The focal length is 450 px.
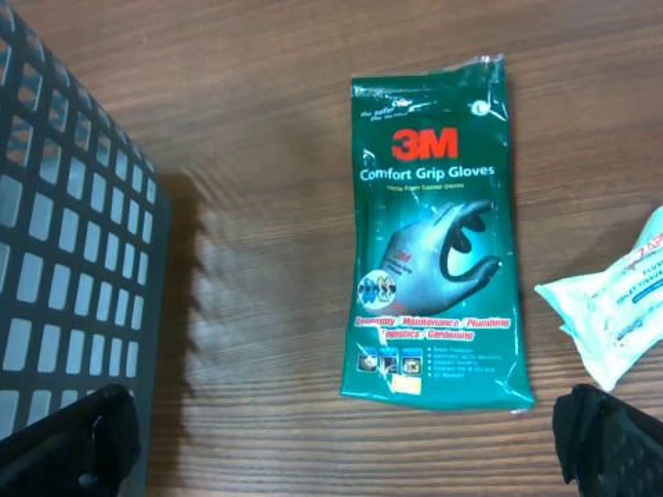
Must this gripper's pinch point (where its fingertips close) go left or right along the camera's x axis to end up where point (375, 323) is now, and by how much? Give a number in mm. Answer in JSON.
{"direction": "right", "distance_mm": 30}

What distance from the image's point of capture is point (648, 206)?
1.125 ft

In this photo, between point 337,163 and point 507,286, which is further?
point 337,163

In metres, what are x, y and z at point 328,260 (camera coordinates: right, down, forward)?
(-0.002, 0.010, 0.392)

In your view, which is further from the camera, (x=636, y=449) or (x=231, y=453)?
(x=231, y=453)

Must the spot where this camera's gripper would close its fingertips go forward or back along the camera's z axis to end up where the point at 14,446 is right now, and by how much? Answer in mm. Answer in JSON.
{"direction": "back", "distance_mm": 27}

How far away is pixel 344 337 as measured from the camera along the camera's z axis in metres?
0.368

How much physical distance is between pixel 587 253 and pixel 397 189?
0.526 ft

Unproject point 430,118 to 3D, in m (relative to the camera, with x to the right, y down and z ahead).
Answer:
(0.088, -0.115, 0.393)

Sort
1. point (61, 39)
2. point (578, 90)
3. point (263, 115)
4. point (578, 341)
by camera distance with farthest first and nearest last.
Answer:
point (61, 39) > point (263, 115) > point (578, 90) > point (578, 341)

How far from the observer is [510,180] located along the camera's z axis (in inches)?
14.52

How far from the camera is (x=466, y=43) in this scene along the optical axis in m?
0.428

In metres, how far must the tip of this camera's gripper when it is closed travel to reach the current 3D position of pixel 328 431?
0.276

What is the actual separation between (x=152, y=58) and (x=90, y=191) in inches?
10.67

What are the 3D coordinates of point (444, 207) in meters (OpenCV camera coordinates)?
(0.093, -0.033, 0.366)

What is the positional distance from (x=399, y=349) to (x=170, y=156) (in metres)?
0.304

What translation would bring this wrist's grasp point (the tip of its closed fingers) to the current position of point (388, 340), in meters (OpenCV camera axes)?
(0.040, 0.036, 0.244)

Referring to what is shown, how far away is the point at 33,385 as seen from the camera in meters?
0.253

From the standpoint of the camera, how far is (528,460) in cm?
31.0

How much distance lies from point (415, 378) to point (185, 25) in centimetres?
46.2

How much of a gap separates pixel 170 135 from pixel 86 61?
17.1 cm

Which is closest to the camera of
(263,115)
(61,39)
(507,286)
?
(507,286)

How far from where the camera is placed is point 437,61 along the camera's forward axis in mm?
429

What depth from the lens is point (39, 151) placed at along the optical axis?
0.885 ft

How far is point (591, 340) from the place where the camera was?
29.8cm

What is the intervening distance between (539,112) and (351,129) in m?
0.170

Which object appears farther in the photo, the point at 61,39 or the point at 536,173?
the point at 61,39
